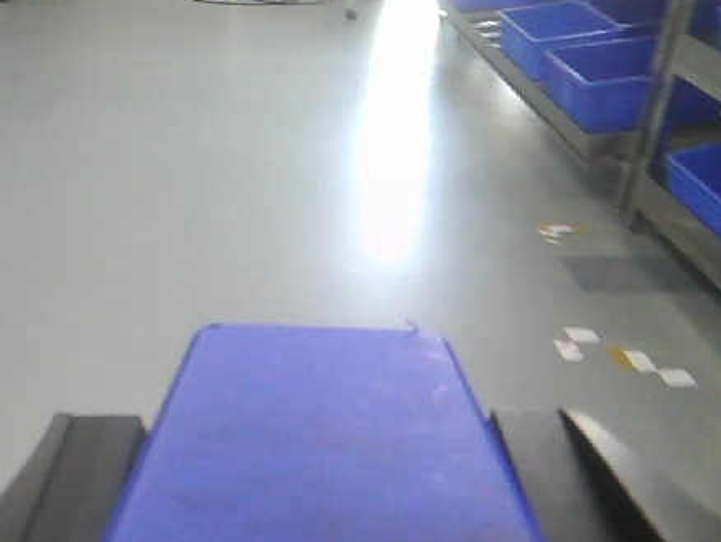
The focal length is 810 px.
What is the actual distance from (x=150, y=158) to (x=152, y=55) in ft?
3.37

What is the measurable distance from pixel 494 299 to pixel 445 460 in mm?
1935

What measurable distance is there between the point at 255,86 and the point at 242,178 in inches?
32.29

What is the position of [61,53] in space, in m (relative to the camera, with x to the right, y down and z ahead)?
(-1.231, -0.898, 3.248)

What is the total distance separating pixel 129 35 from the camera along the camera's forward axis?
3.54 metres

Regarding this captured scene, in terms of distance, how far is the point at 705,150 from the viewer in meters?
2.15

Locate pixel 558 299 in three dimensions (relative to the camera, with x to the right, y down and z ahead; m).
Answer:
(0.487, 0.068, 2.023)

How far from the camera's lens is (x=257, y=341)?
11.4 cm

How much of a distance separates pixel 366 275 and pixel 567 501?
194.9cm

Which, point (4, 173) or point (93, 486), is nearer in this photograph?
point (93, 486)

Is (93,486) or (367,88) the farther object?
(367,88)

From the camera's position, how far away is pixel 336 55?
3550mm

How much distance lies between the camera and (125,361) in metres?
1.68

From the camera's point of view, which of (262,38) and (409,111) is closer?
(409,111)

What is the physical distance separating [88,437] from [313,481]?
0.03m

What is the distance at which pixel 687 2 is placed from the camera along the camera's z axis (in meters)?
2.06

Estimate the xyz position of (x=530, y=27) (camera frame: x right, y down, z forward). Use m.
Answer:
(0.629, -0.905, 3.009)

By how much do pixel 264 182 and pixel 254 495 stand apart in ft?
7.85

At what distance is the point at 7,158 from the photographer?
7.854 feet

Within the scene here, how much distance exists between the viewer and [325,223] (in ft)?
7.38

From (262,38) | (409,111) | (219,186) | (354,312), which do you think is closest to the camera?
(354,312)

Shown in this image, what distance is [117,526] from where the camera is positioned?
78 millimetres

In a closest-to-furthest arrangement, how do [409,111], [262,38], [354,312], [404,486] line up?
[404,486] → [354,312] → [409,111] → [262,38]
